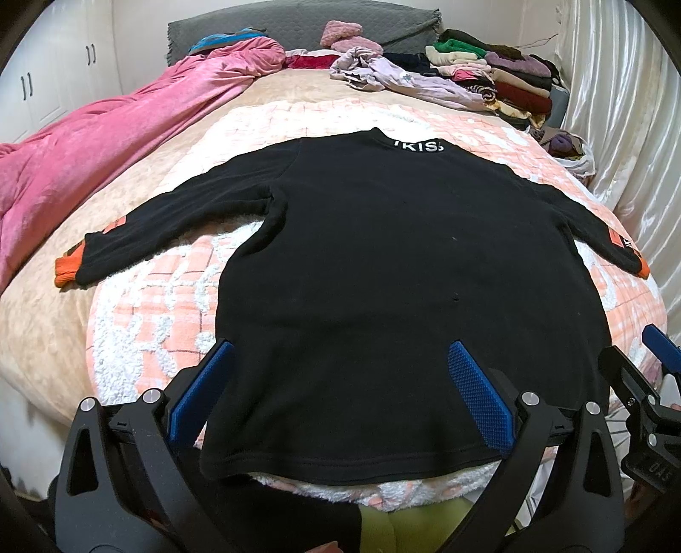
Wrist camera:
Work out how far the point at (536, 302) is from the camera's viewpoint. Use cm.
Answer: The z-distance from the camera to the point at (536, 302) is 20.3 centimeters.
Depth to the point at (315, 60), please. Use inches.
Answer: From where the picture was taken, the point at (315, 60) is about 49.6 inches away.
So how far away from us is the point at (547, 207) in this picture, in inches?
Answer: The range from the camera to the point at (547, 207) is 12.0 inches.
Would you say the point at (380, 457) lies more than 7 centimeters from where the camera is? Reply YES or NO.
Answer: YES.
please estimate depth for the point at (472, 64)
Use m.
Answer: Seen from the camera, the point at (472, 64) lies at a depth of 1.145 meters.
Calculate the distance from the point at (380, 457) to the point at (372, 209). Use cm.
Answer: Measured in 3D, the distance from the point at (380, 457) to the point at (372, 209) is 23.1 centimeters.
